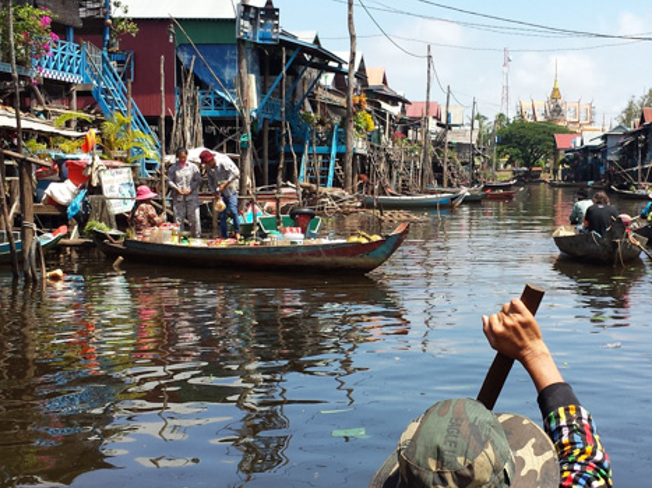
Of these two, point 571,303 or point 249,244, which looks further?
point 249,244

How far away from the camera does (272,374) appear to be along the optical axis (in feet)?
26.3

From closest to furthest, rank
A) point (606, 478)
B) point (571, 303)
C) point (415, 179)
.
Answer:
point (606, 478), point (571, 303), point (415, 179)

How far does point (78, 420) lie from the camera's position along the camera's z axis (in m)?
6.63

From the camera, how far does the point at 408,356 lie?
28.6ft

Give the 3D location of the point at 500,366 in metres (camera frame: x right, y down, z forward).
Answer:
(0.47, 0.33, 2.48)

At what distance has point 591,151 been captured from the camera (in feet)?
252

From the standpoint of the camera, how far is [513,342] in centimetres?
233

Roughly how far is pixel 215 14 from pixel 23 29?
41.6ft

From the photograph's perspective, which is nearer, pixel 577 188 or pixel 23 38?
pixel 23 38

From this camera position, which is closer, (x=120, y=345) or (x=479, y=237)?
(x=120, y=345)

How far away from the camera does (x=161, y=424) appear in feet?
21.2

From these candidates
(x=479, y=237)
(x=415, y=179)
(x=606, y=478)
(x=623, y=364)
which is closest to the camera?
(x=606, y=478)

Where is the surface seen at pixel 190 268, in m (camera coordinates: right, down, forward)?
(-2.30, 0.42, 16.14)

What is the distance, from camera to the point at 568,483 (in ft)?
6.97

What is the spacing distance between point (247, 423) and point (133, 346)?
319 centimetres

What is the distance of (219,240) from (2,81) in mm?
8688

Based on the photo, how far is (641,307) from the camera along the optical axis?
11.8 m

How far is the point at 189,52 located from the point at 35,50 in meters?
11.8

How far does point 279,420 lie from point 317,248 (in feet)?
27.0

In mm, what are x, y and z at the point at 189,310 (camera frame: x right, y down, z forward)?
(-1692, 829, 11781)

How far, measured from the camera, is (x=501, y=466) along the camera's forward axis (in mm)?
1913

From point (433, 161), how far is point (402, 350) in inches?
2121
